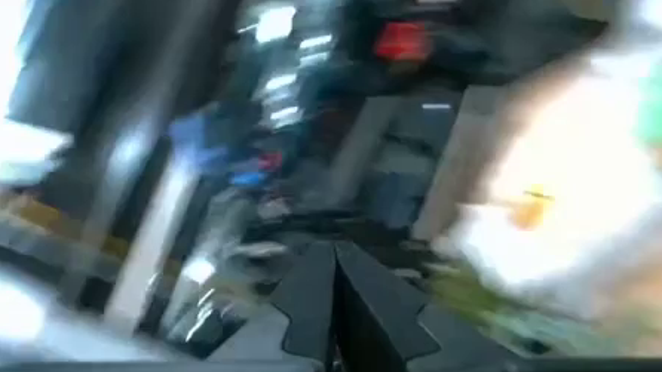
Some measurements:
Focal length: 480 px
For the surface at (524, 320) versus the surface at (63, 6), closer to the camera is the surface at (524, 320).
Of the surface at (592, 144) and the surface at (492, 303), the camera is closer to the surface at (492, 303).
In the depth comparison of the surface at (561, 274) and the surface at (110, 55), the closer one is the surface at (561, 274).
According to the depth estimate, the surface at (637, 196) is 38.8 cm from the camera.
